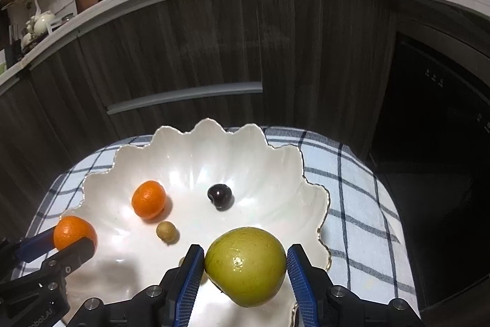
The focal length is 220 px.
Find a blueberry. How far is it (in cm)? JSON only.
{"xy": [219, 194], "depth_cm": 24.0}
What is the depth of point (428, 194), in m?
0.41
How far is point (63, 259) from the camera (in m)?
0.11
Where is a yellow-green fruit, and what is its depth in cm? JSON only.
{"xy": [245, 262], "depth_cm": 10.3}
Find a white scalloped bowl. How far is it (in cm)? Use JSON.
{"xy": [274, 197], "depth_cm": 22.7}
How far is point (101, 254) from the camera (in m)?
0.21
